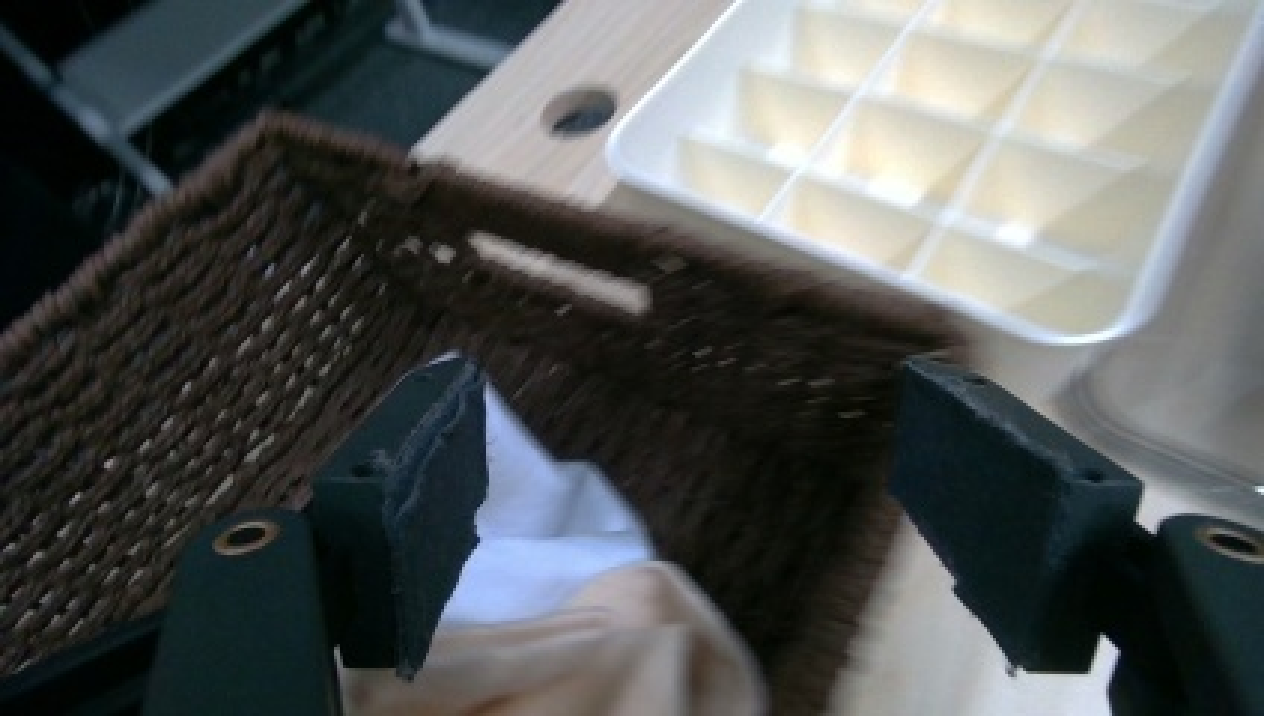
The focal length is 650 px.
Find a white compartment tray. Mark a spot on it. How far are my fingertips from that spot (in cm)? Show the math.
Where the fingertips would meet: at (687, 400), depth ≈ 11.4 cm
White compartment tray: at (967, 144), depth ≈ 28.3 cm
Forward = object depth − fingertip depth = 28.3 − 11.4 = 16.9 cm
Right of the fingertips ≈ 13.8 cm
Down from the fingertips ≈ -10.1 cm
Straight-line distance = √(forward² + right² + down²) = √(16.9² + 13.8² + (-10.1)²) = 24.0 cm
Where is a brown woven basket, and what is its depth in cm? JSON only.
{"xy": [299, 275], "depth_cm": 28.6}
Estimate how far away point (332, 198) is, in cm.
26.9
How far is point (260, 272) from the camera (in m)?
0.269
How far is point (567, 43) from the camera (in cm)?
45.2
